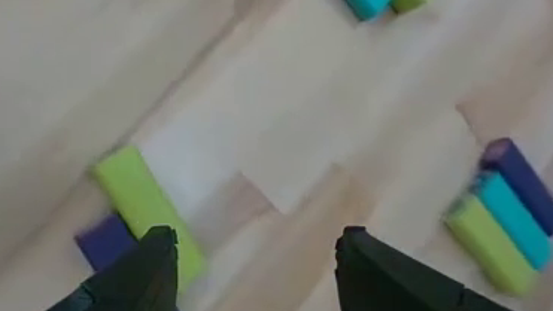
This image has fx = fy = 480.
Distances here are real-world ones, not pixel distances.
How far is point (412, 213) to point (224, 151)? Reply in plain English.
5.4 in or so.

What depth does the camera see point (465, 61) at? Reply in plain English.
13.9 in, roughly.

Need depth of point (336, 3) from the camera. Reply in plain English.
Somewhere near 12.2 in.

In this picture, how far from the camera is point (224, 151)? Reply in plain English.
It's 10.7 in away.

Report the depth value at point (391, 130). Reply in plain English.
Depth: 12.8 in.

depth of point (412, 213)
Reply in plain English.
It's roughly 12.9 in from the lens.

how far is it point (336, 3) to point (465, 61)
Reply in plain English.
That's roughly 4.2 in.

